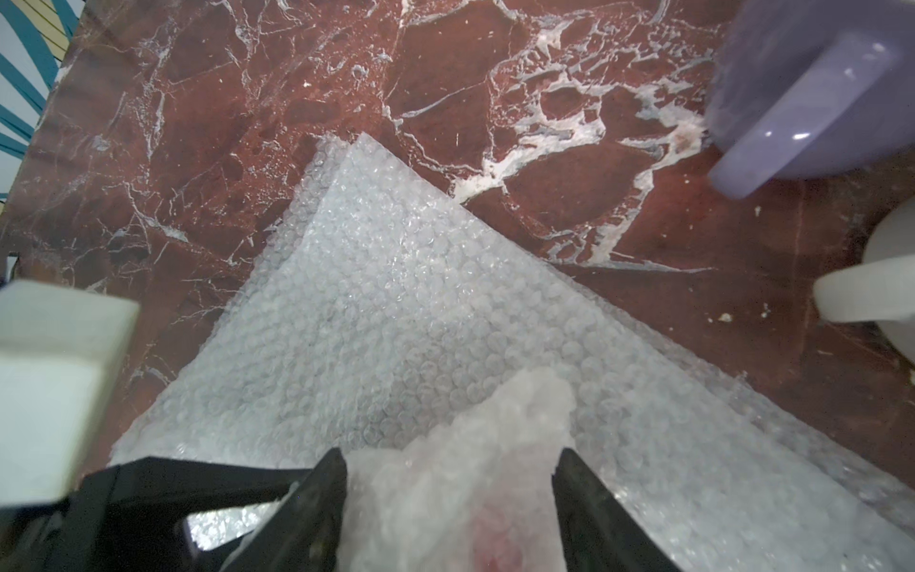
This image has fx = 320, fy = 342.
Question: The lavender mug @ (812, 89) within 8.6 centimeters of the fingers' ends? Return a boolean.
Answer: False

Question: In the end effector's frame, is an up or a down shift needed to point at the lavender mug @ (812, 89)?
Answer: Up

